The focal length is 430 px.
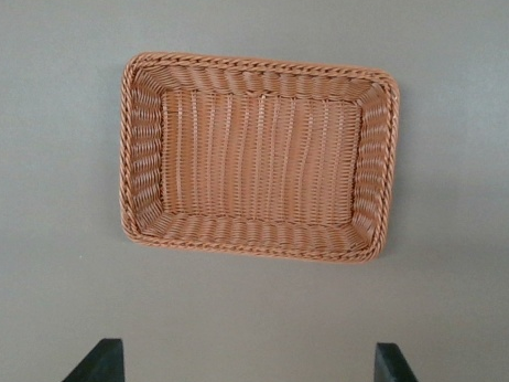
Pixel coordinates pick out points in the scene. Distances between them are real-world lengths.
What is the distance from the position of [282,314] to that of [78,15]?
0.505 metres

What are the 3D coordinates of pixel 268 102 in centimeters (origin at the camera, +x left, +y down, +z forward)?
(-2.0, -12.1, 59.1)

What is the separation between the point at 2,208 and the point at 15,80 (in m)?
0.183

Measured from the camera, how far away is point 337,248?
1.842ft

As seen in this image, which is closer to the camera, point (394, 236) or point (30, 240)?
point (394, 236)

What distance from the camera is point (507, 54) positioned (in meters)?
0.559

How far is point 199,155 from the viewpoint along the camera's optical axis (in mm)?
607

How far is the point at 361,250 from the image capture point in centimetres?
55.1

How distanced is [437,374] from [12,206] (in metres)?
0.679

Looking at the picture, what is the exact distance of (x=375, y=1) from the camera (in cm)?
56.4

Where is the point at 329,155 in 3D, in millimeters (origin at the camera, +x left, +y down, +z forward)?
(-104, -50, 593)

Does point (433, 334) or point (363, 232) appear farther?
point (433, 334)

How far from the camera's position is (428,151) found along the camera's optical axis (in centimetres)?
58.3

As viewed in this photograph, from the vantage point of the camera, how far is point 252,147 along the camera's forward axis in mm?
600

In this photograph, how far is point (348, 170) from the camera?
0.593 m

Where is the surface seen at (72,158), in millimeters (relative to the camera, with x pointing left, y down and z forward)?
(259, -46, 622)

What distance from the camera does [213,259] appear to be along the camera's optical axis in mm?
625

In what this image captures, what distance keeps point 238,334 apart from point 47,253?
1.013 feet

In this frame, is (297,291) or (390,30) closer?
(390,30)

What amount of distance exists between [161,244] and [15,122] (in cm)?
27.9

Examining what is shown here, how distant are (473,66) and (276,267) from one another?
388 mm
